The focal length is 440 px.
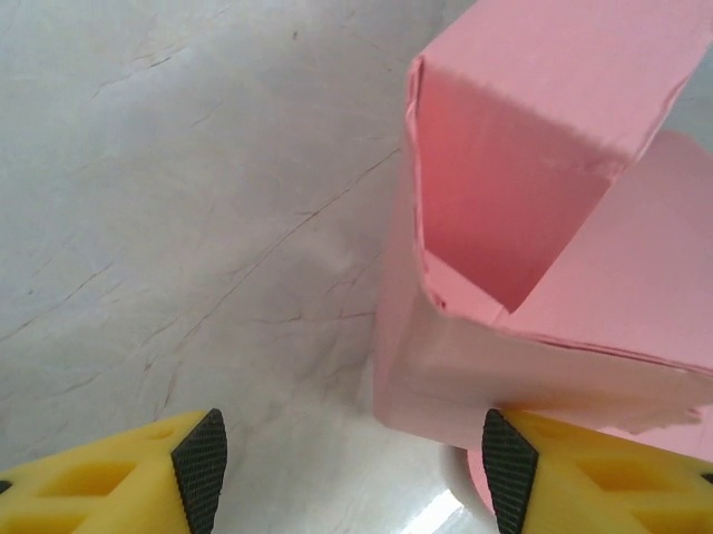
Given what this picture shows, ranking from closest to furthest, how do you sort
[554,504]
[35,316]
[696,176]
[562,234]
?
[554,504]
[562,234]
[35,316]
[696,176]

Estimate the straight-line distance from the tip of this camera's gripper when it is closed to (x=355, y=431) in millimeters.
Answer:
57

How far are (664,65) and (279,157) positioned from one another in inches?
4.81

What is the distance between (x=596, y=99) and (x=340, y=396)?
0.113 m

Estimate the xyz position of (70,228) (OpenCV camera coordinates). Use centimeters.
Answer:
(-8.7, -1.3, 13.6)

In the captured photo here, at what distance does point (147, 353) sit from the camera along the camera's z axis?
13.3cm

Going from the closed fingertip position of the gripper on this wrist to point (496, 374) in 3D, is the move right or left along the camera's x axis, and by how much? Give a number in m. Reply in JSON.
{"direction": "right", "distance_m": 0.026}

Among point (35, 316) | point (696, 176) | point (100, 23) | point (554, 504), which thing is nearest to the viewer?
point (554, 504)

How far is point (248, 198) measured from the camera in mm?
157

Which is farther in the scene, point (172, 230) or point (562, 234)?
point (172, 230)

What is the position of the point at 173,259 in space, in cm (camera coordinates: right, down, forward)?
(-5.8, -0.3, 14.3)

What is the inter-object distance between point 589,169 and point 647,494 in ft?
0.157

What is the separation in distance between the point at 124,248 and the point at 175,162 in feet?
0.115

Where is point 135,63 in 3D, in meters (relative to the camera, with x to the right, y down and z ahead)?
(-0.078, -0.074, 0.157)

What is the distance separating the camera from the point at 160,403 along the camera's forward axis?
5.13 inches

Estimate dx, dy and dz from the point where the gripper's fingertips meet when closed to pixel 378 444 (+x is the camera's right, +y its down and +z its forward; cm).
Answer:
(0.9, 2.4, 5.4)

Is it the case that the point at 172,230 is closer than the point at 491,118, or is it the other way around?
the point at 491,118

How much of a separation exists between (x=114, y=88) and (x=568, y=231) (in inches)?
6.05

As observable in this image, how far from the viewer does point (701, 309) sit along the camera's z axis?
207 millimetres

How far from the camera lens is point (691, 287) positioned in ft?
0.689

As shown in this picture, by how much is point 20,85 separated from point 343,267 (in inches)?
4.86

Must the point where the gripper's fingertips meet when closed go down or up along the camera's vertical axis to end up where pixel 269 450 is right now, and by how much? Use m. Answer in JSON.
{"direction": "down", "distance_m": 0.022}

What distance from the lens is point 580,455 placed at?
0.226ft

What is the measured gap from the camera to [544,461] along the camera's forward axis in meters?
0.067

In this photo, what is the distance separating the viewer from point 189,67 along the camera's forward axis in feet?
0.538

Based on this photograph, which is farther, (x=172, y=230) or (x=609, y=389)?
(x=172, y=230)

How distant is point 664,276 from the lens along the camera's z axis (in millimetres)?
208
